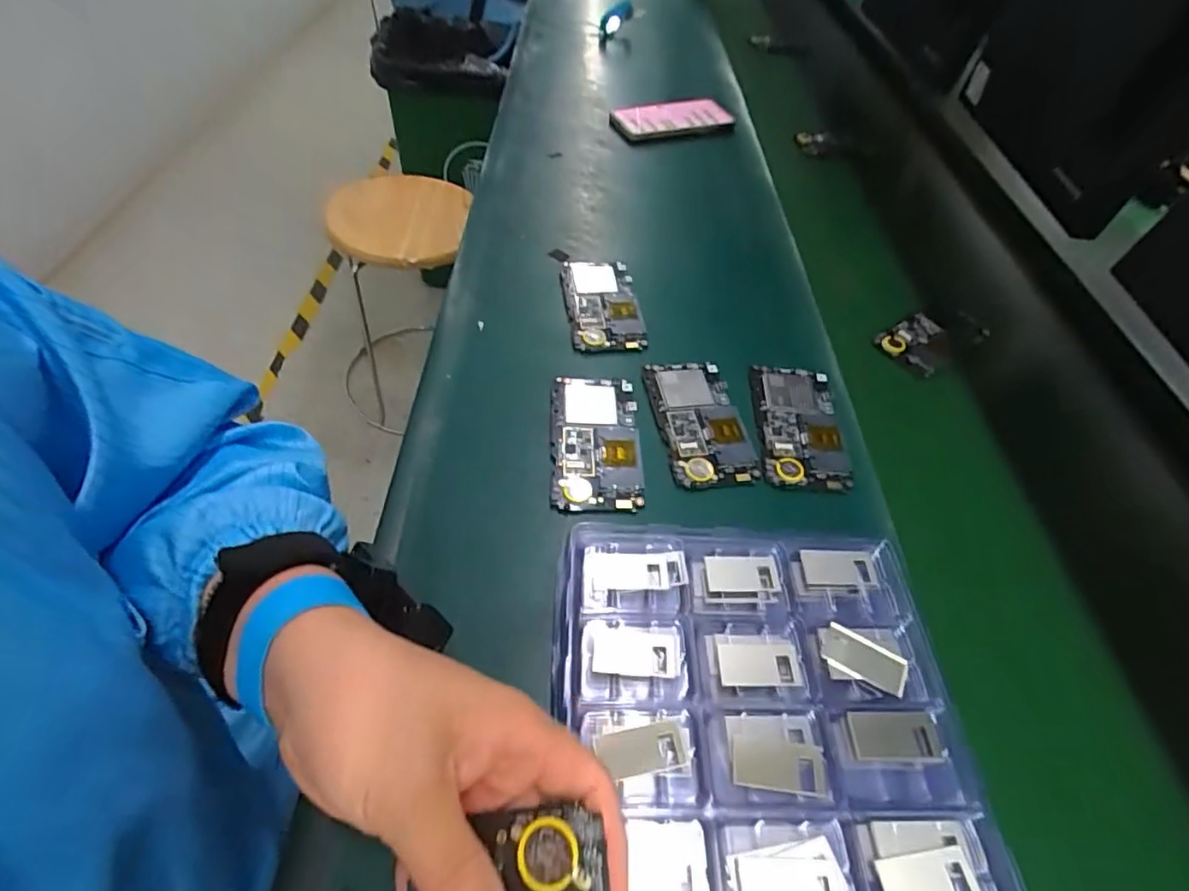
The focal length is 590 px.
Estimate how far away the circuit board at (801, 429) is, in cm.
47.8
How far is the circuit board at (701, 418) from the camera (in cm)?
47.3
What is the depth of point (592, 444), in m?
0.45
